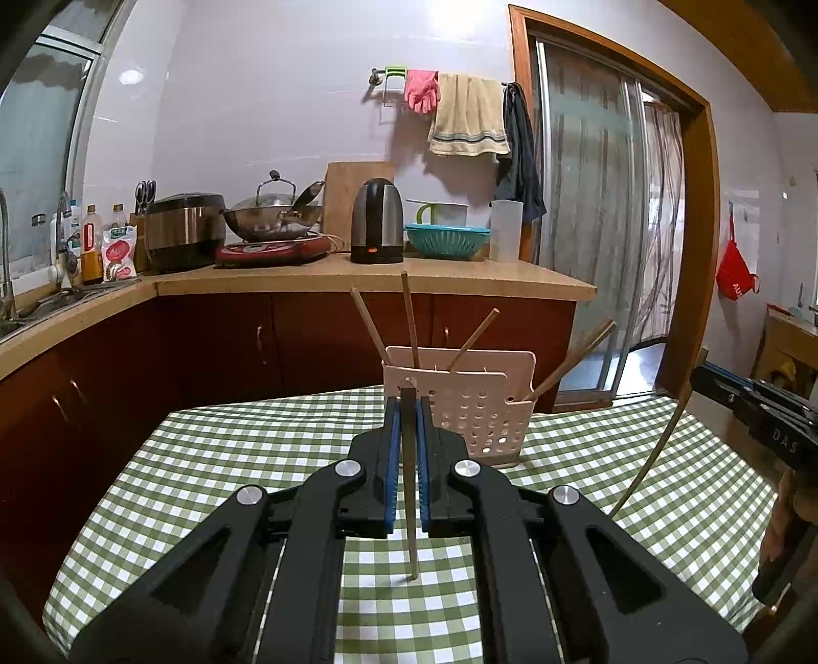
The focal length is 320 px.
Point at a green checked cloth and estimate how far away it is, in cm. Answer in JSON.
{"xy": [240, 439], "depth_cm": 39.7}
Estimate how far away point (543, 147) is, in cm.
115.2
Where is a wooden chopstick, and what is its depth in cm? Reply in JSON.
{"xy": [362, 310], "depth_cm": 29.5}
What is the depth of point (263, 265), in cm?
75.1
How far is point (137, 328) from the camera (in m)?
0.561
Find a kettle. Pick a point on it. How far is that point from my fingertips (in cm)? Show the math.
Where the fingertips would meet: pixel (408, 411), depth ~ 13.1 cm
Kettle: pixel (379, 206), depth ~ 74.7 cm
Forward = object depth - fingertip depth = 74.7 - 13.1 = 61.6 cm
Right of the fingertips ~ -7.4 cm
Down from the fingertips ~ -34.5 cm
Total distance = sqrt(forward**2 + right**2 + down**2) = sqrt(61.6**2 + (-7.4)**2 + (-34.5)**2) = 71.0 cm
